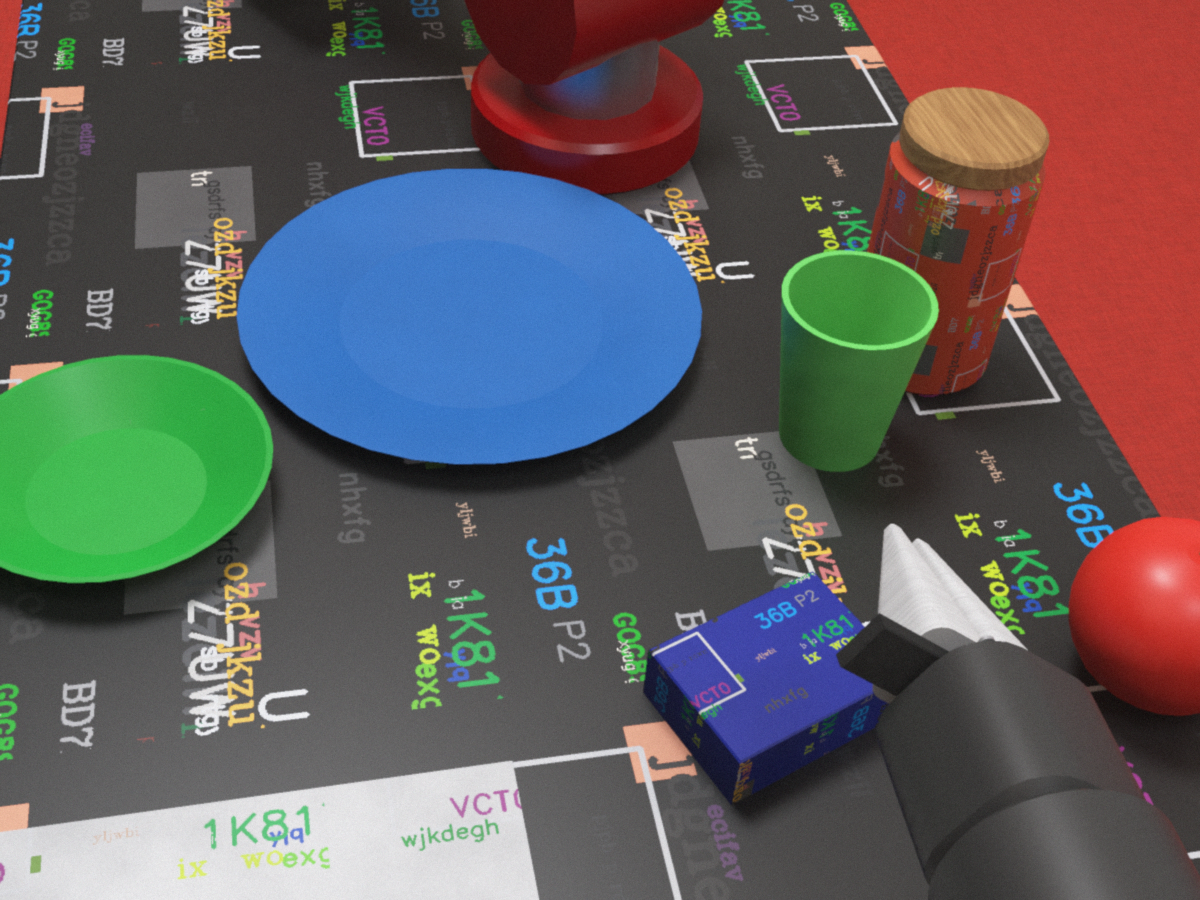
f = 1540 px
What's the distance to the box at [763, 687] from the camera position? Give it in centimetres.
The box at [763, 687] sits about 61.5 centimeters away.
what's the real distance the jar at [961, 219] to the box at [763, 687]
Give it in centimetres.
Estimated: 24.3 centimeters.
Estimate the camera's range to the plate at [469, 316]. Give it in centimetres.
About 80.9 centimeters from the camera.
